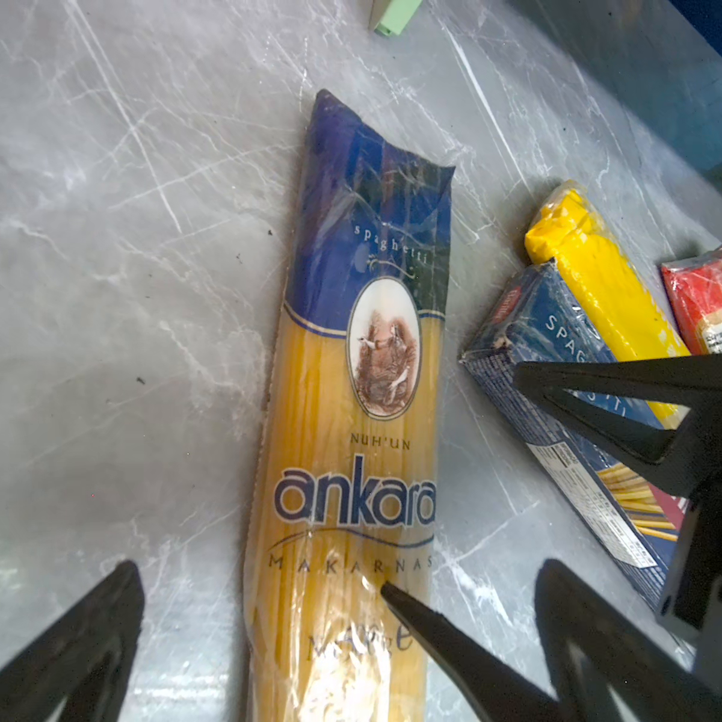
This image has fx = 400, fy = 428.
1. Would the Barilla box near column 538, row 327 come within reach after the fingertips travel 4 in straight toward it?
No.
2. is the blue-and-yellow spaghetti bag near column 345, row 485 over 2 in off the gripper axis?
No.
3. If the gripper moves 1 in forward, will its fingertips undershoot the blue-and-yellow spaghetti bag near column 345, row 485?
Yes.
